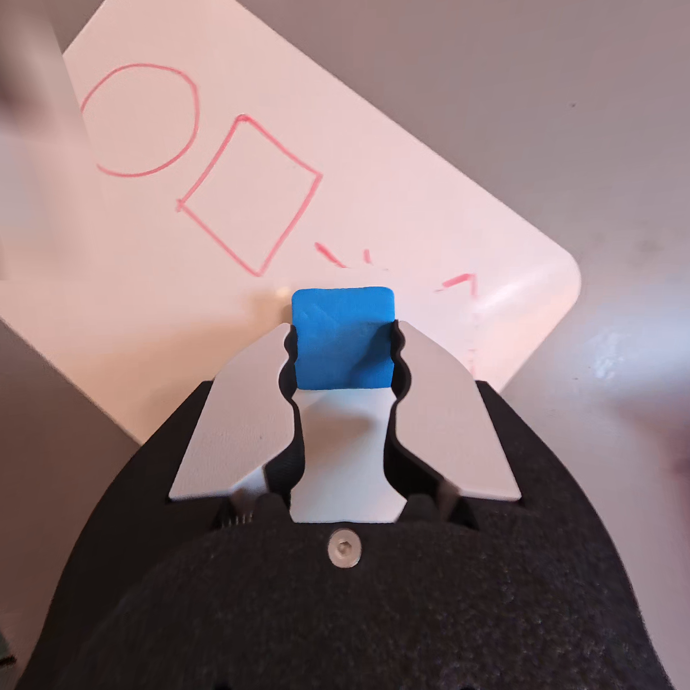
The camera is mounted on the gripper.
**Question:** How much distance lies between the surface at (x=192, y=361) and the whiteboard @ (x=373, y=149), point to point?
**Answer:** Just about 158 mm.

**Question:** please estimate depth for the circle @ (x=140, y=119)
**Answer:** Roughly 170 mm.

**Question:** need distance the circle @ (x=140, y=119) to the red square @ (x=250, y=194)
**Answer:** roughly 80 mm

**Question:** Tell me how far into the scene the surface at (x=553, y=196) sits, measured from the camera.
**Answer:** Close to 158 mm.

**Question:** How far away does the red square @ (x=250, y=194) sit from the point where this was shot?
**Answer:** Its depth is about 166 mm.

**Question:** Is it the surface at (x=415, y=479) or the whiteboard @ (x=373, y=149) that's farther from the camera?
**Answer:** The whiteboard @ (x=373, y=149) is deeper.

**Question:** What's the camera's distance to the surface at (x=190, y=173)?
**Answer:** Depth: 168 mm.

